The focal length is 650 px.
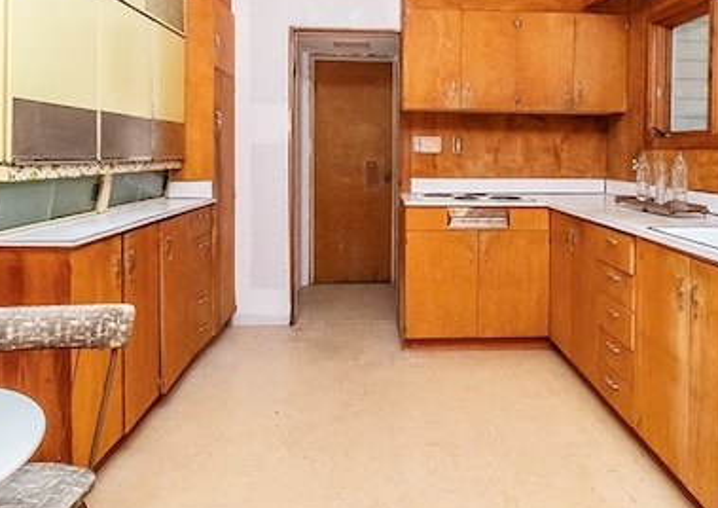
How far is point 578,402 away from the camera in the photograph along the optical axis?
3283mm

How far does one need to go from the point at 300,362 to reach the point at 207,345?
662mm

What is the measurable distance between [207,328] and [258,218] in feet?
3.31

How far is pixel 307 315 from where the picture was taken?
5.15 m

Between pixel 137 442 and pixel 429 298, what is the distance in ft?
6.12

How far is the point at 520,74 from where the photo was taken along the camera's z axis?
4151 millimetres

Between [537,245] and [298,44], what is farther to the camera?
[298,44]

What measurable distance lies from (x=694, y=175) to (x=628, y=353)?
1.19 meters

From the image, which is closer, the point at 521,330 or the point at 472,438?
the point at 472,438

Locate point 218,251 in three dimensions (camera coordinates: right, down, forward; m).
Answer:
(-0.88, -0.03, 4.30)

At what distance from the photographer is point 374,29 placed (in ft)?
14.9

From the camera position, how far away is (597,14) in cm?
413

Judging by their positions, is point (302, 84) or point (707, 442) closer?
point (707, 442)

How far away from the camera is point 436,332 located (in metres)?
4.16

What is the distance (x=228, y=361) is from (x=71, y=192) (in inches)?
60.4

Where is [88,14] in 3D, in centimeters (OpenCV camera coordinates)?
(-110, -99, 270)

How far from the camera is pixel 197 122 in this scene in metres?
4.07

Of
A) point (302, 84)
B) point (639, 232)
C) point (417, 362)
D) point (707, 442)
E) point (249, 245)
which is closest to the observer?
point (707, 442)

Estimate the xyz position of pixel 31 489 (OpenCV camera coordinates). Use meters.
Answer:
(-0.79, 0.56, 1.74)

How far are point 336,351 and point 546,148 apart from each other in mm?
2052

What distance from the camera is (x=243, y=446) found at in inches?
115

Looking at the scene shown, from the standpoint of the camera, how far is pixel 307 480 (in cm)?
261

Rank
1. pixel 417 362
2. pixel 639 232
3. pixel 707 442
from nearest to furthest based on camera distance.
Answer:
pixel 707 442 → pixel 639 232 → pixel 417 362
